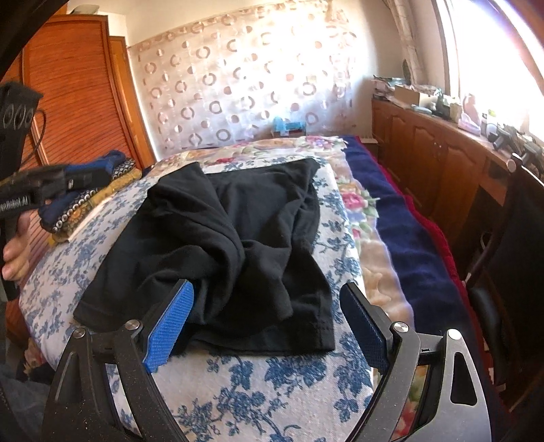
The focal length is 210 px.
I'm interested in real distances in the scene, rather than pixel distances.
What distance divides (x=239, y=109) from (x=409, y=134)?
154.7 cm

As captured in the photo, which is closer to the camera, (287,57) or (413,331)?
(413,331)

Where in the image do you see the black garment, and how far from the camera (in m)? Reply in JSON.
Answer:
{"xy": [231, 245], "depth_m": 0.161}

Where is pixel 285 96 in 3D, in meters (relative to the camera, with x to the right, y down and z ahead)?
(0.178, -1.236, 1.728)

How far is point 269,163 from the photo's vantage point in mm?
406

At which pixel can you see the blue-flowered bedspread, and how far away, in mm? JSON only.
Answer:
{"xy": [272, 384], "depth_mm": 116}

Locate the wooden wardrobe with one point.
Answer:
[75, 102]

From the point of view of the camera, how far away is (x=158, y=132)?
1989 millimetres

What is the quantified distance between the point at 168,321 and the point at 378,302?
454 millimetres

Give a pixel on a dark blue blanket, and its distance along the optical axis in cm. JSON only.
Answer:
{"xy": [401, 221], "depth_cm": 57.9}

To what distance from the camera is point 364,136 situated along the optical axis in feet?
6.17

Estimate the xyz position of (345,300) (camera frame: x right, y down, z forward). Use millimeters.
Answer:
(41, 39, 100)

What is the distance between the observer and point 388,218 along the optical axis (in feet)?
1.99

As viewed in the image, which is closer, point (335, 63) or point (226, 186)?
point (226, 186)

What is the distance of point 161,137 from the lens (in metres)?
2.04

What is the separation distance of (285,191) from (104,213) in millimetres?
426

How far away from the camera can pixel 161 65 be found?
148.5 centimetres

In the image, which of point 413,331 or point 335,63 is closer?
point 413,331

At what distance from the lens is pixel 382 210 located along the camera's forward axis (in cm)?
64.0

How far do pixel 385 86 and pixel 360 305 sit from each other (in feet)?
6.64

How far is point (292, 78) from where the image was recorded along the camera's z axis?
1609 mm
